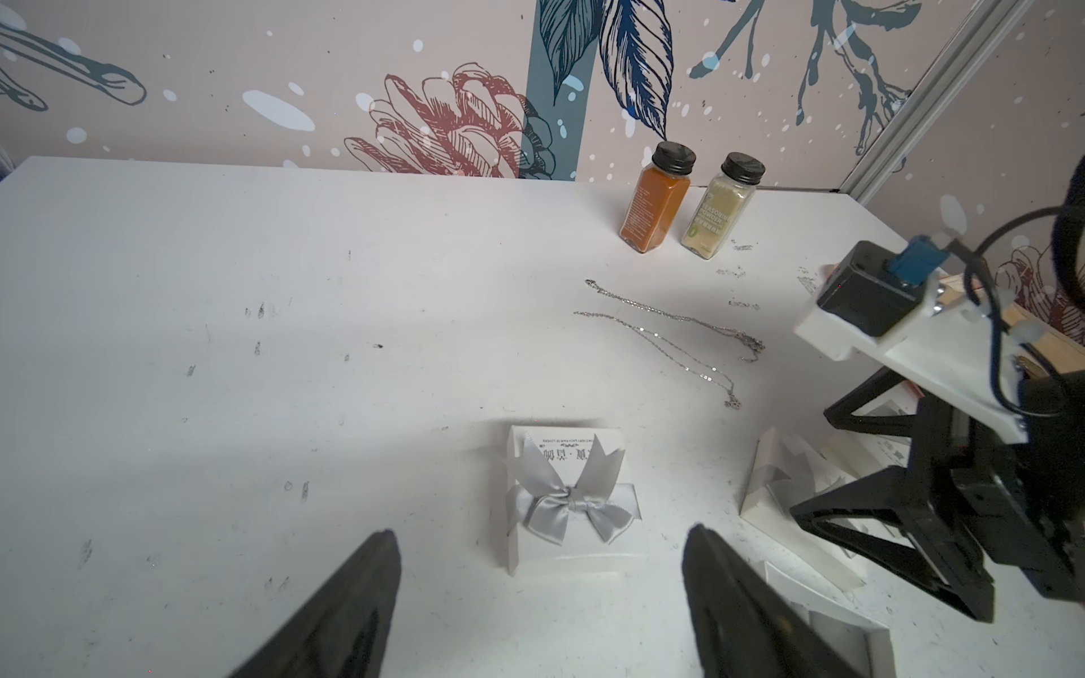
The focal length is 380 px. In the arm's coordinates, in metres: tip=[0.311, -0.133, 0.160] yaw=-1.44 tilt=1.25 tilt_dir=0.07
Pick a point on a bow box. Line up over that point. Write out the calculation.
Bow box: at (578, 530)
Where the gripper would land: (486, 642)
Gap right in the image ≈ 0.043 m
Gap up in the image ≈ 0.042 m
Image right, in the arm's axes = (cos(yaw), sin(yaw)) = (cos(-1.44), sin(-1.44)) = (0.130, -0.991)
Image up, in the arm's axes = (-sin(yaw), cos(yaw)) = (0.991, 0.130)
Move = gap right × image right + gap up × image up = 0.043 × (0.130, -0.991) + 0.042 × (0.991, 0.130) = (0.047, -0.037) m
New position = tip + move = (0.311, -0.133) + (0.047, -0.037) = (0.358, -0.170) m
Distance to move = √(0.047² + (-0.037)²) = 0.060 m
Lined up before the move (within 0.02 m)? 0.060 ≥ 0.02, so no
